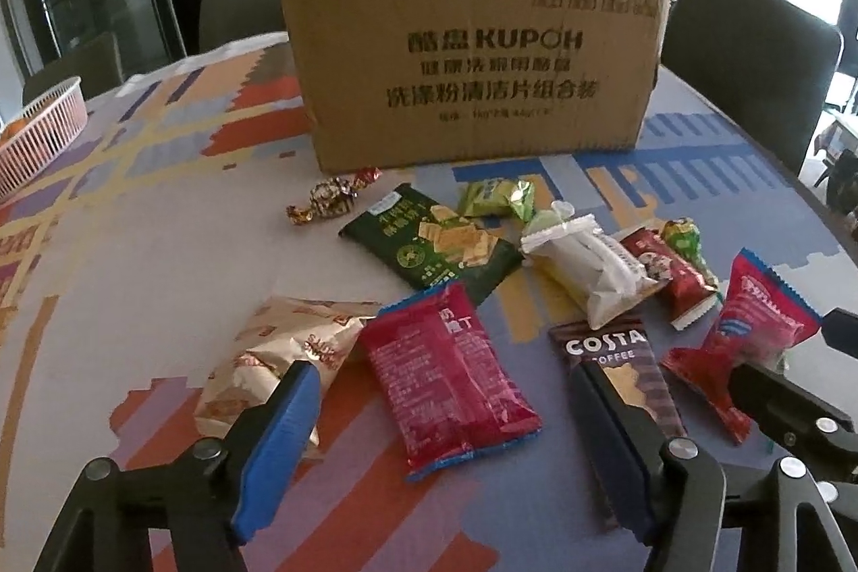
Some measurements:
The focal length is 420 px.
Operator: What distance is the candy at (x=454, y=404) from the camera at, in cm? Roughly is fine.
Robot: 15 cm
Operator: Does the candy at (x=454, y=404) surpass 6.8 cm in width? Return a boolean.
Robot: false
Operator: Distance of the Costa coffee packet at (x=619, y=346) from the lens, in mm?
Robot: 168 mm
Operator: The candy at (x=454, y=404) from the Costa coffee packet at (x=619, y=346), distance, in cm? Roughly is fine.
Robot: 8 cm
